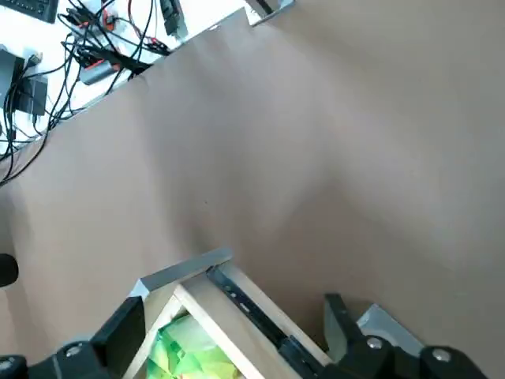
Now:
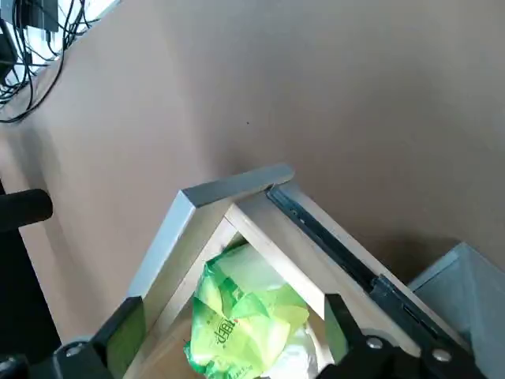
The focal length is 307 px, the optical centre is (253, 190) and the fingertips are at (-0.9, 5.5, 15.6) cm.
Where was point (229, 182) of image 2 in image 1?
[177, 268]
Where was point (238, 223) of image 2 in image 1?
[183, 299]
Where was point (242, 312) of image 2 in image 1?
[183, 369]
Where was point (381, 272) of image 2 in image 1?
[291, 333]
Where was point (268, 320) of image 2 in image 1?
[203, 374]
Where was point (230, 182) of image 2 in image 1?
[178, 268]
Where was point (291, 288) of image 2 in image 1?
[221, 349]
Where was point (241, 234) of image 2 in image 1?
[185, 307]
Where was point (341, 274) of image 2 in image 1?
[259, 337]
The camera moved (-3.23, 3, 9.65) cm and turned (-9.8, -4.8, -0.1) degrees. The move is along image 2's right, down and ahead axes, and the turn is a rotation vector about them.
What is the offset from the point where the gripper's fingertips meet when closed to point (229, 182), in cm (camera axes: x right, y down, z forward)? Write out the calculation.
Same point in image 1: (177, 268)
Lens distortion: small
With the camera's turn undone = (177, 268) rotated by (9.8, 4.8, 0.1) degrees = (205, 213)
Parallax in y = 213 - 182 = 31 px
Pixels from centre = 213 - 190 = 23 px
Depth = (focal length · move down - pixels from centre · move ahead) / parallax = (307 · 3 - 23 · 9.65) / 31 = (921 - 221.95) / 31 = 699.05 / 31 = 22.5 cm
Right of the camera = (x - centre x) · depth / focal length = (229 - 253) · 22.5 / 307 = -1.8 cm
Down from the camera = (y - centre y) · depth / focal length = (182 - 190) · 22.5 / 307 = -0.6 cm
Offset = (right, down, depth) - fingertips = (-1.8, -0.6, 22.5) - (-0.9, 5.5, 15.6) = (-0.9, -6.1, 6.9) cm
Between the fingers? no
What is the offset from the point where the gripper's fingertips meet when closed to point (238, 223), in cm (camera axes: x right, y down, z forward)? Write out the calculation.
Same point in image 1: (183, 299)
Lens distortion: small
With the camera's turn undone = (183, 299) rotated by (9.8, 4.8, 0.1) degrees = (212, 241)
Parallax in x = 212 - 238 = -26 px
Pixels from centre = 212 - 253 = -41 px
Depth = (focal length · move right - pixels from centre · move ahead) / parallax = (307 · (-3.23) - (-41) · 9.65) / (-26) = (-991.61 - (-395.65)) / (-26) = -595.96 / (-26) = 22.9 cm
Right of the camera = (x - centre x) · depth / focal length = (238 - 253) · 22.9 / 307 = -1.1 cm
Down from the camera = (y - centre y) · depth / focal length = (223 - 190) · 22.9 / 307 = 2.5 cm
Offset = (right, down, depth) - fingertips = (-1.1, 2.5, 22.9) - (-0.9, 5.5, 15.6) = (-0.2, -3.0, 7.3) cm
Between the fingers? no
